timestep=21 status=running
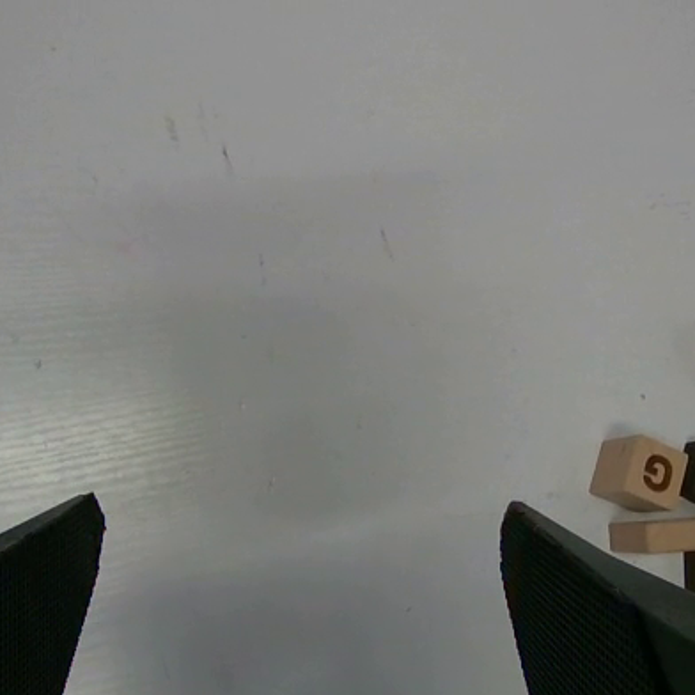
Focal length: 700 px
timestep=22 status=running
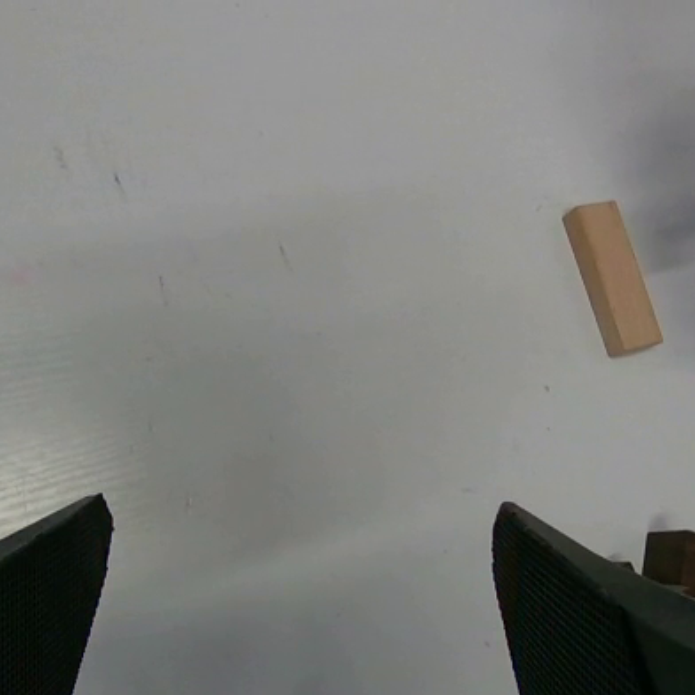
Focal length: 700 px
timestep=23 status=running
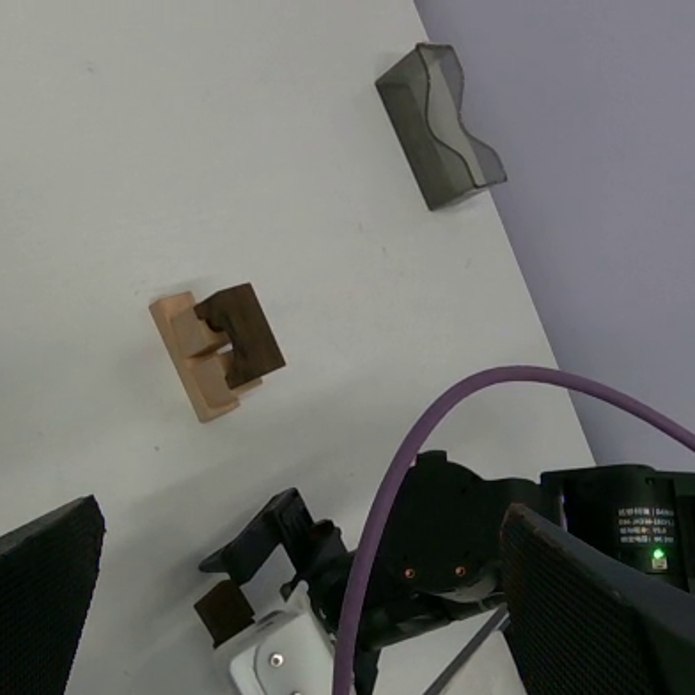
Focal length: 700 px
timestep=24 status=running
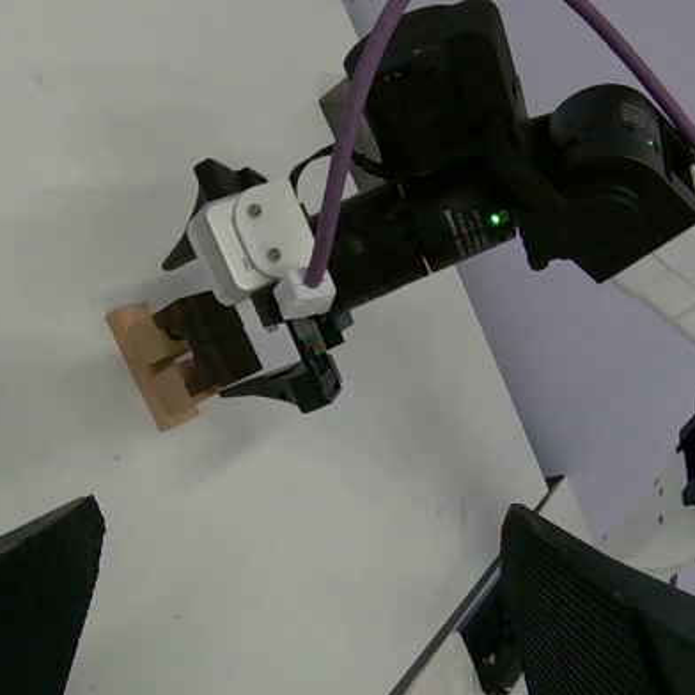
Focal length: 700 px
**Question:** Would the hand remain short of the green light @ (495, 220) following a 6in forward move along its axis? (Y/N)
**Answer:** Y

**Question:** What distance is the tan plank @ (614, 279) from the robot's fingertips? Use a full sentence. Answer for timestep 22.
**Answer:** The Euclidean distance from the gripper fingertips to the tan plank @ (614, 279) is 12.3in.

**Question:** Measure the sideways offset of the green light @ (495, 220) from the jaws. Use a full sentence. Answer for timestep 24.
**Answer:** Taken left-right from the claw, the green light @ (495, 220) is located 3.5in to the right.

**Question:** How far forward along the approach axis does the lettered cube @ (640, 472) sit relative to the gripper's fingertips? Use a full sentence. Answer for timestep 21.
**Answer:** The gripper's remaining advance to be level with the lettered cube @ (640, 472) is 4.5in.

